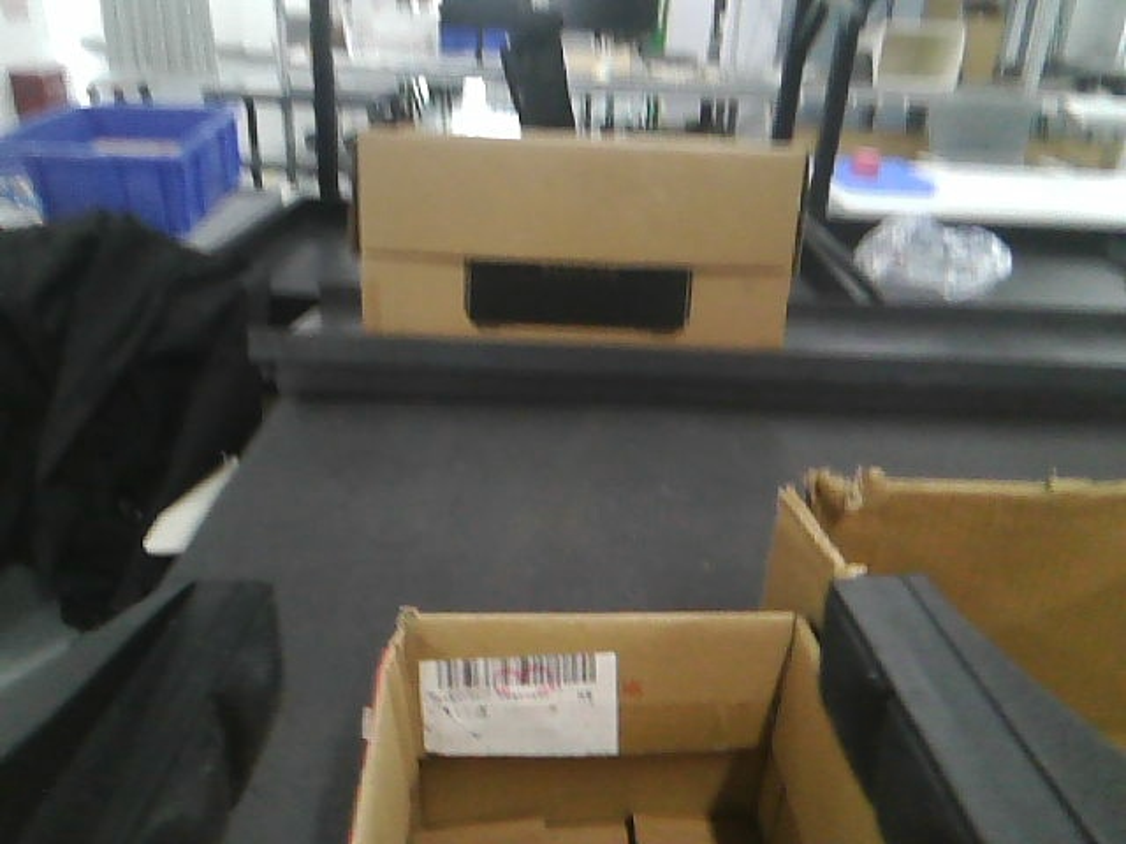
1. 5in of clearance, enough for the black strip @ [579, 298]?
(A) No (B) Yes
(B) Yes
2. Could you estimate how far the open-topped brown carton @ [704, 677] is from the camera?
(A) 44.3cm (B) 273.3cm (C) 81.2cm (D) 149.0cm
(A) 44.3cm
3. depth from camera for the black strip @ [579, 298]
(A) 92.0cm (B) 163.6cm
(A) 92.0cm
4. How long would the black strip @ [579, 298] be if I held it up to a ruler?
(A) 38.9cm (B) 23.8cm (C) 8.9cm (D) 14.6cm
(B) 23.8cm
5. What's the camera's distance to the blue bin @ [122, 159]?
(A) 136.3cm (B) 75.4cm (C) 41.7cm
(A) 136.3cm
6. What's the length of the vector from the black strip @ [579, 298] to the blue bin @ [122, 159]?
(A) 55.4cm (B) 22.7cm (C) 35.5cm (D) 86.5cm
(D) 86.5cm
